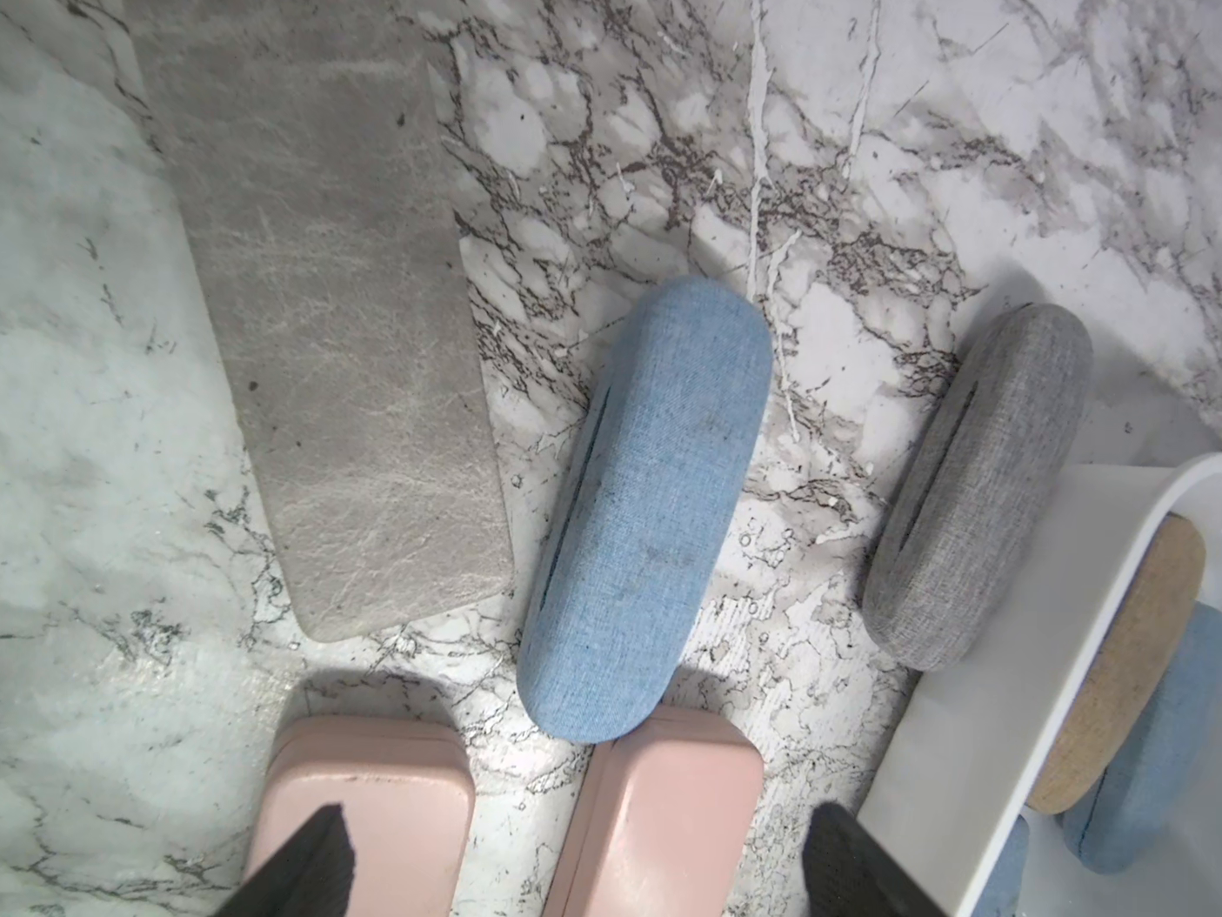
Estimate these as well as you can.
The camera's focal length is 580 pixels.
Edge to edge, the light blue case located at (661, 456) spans 2 in.
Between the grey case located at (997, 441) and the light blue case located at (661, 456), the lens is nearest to the light blue case.
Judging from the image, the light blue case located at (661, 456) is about 6 in long.
